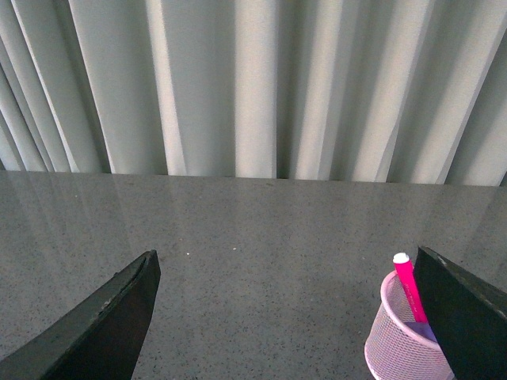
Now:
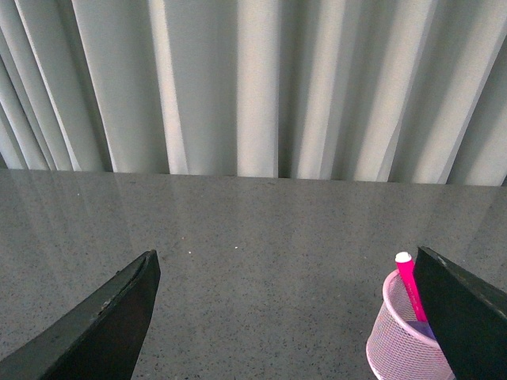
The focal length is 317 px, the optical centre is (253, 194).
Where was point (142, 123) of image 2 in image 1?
[141, 125]
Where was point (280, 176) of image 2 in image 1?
[279, 176]
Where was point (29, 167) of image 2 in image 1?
[27, 169]
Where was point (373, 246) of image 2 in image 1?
[372, 247]
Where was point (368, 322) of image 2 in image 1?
[367, 323]
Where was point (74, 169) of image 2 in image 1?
[72, 170]
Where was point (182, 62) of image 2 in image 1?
[180, 64]
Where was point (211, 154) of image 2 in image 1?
[210, 155]
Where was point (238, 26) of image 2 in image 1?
[235, 27]
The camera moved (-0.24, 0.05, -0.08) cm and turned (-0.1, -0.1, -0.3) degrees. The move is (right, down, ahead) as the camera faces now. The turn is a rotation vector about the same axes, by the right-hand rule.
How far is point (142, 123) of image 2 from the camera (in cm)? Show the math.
Match in image 1: (141, 125)
Lens distortion: small
Corrected for the turn = (141, 125) rotated by (0.1, 0.1, 0.3) degrees = (142, 124)
Shift in y = 124 − 123 = 1 px, too small to triangulate
Estimated depth ≈ 65.0 cm
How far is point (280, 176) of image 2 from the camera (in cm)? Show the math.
Match in image 1: (279, 176)
Lens distortion: small
Corrected for the turn = (279, 176) rotated by (0.1, 0.1, 0.3) degrees = (280, 176)
Shift in x = 280 − 280 = 0 px, too small to triangulate
Estimated depth ≈ 70.7 cm
